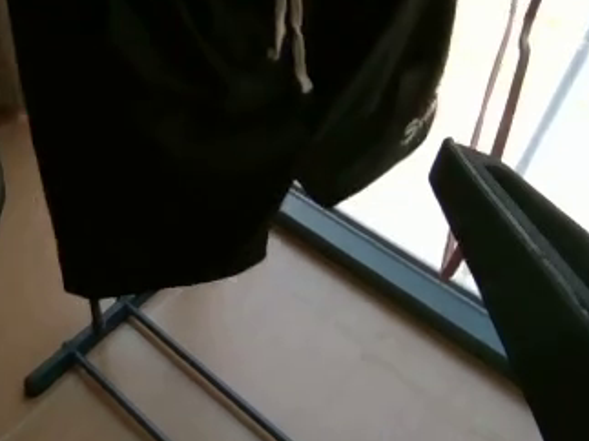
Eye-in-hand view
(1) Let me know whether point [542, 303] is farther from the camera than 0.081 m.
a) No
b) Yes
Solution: b)
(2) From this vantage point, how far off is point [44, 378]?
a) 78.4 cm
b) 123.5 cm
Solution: b)
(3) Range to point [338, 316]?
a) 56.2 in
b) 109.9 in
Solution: a)
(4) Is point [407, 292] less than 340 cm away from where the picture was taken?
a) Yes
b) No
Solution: a)
